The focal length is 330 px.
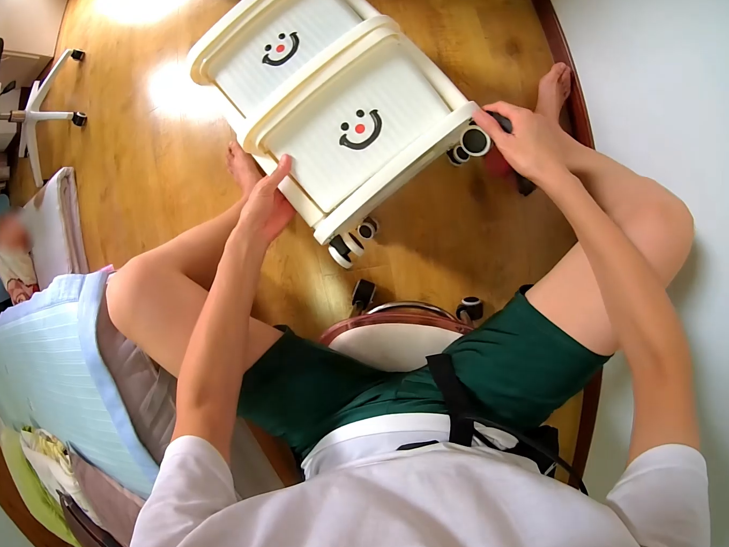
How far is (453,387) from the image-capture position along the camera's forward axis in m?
0.404

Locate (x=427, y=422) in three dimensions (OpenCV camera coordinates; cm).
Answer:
(7.1, 17.2, 35.0)

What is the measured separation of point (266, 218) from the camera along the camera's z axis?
0.435m

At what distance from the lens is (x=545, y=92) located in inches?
21.18

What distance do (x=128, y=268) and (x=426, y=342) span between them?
46.8 cm

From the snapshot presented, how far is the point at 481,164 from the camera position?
0.676 metres

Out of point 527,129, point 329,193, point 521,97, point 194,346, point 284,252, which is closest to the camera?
point 527,129

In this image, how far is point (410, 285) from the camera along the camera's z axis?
2.536 ft

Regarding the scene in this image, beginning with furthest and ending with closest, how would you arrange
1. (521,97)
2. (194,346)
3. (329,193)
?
(521,97), (329,193), (194,346)

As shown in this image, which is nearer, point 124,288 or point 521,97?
point 124,288

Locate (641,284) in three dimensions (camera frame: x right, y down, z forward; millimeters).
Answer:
(265, 11, 233)

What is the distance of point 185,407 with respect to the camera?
11.98 inches

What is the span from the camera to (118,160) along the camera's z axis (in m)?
0.826

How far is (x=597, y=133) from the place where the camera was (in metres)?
0.542

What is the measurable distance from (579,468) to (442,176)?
987 millimetres

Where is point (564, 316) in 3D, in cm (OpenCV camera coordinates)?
(23.7, 5.2, 33.8)

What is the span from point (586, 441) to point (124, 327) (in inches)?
44.70

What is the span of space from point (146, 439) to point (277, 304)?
0.507 m

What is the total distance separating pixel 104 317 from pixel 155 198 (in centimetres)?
59.2

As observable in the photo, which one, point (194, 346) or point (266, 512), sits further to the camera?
point (194, 346)

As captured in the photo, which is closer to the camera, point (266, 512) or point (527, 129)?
point (266, 512)

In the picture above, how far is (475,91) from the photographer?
0.647 meters

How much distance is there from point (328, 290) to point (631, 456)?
71.8 centimetres
